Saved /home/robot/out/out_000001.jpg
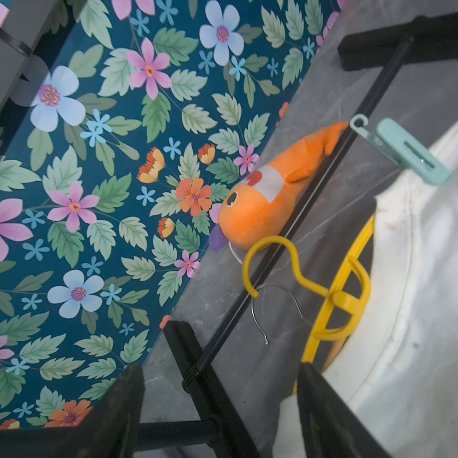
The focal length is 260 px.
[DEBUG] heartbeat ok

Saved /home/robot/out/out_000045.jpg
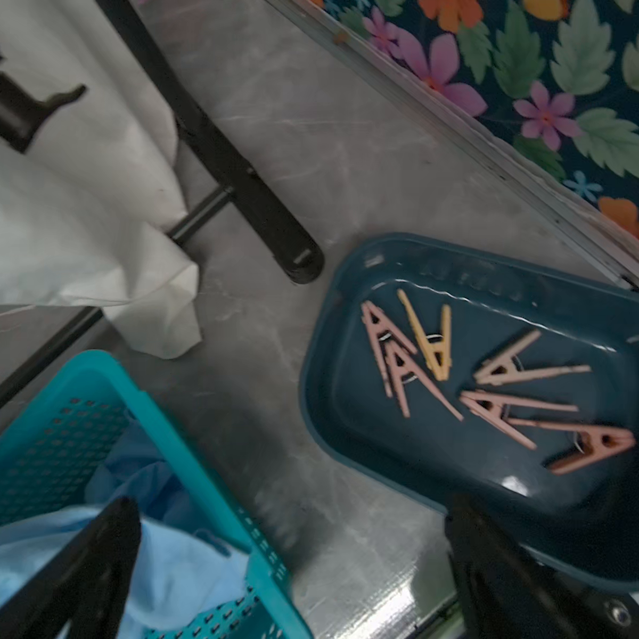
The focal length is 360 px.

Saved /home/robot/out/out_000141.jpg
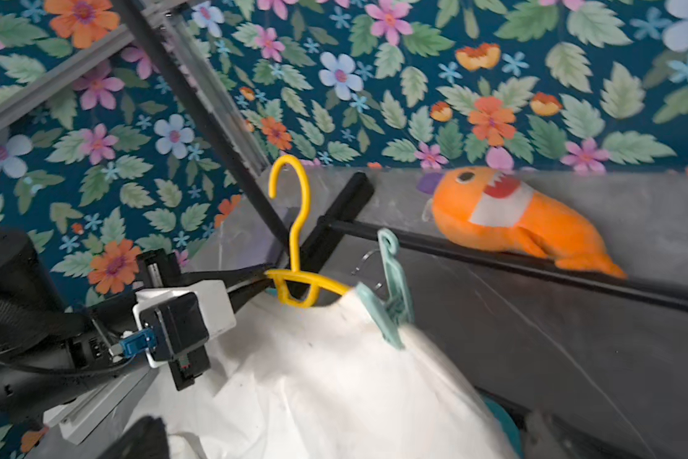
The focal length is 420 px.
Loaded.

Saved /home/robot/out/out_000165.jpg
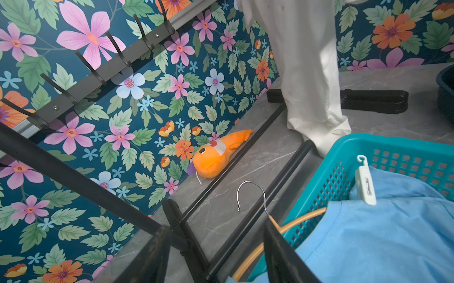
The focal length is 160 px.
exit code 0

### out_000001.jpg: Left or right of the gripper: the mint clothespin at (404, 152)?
Right.

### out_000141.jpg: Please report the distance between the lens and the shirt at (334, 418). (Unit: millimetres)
It's about 263 millimeters away.

